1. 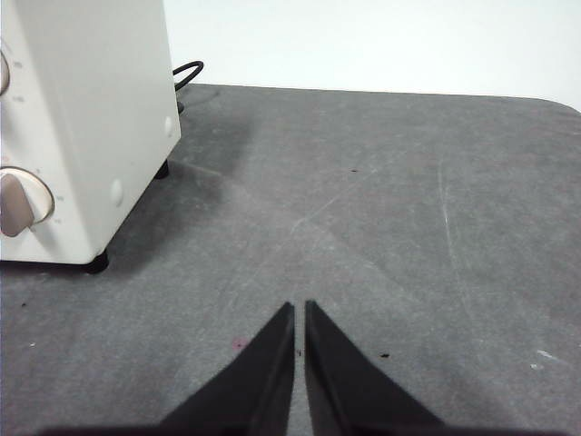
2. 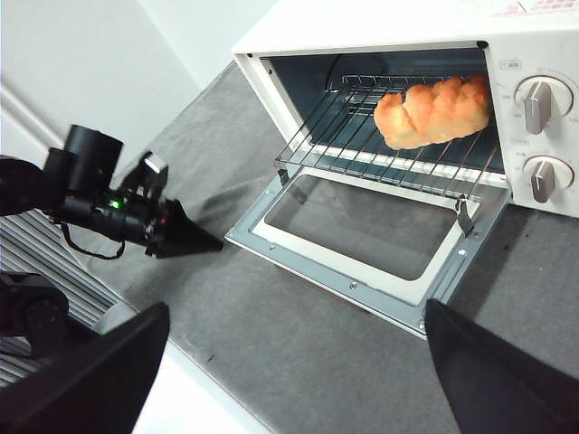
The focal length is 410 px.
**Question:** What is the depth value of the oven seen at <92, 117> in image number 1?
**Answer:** Roughly 24.7 centimeters from the viewpoint.

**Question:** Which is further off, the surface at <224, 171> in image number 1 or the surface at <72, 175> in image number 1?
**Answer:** I think the surface at <224, 171> in image number 1.

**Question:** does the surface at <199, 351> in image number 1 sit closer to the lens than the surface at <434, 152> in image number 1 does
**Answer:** Yes.

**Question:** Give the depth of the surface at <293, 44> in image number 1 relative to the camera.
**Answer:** It's about 64.0 centimeters away.

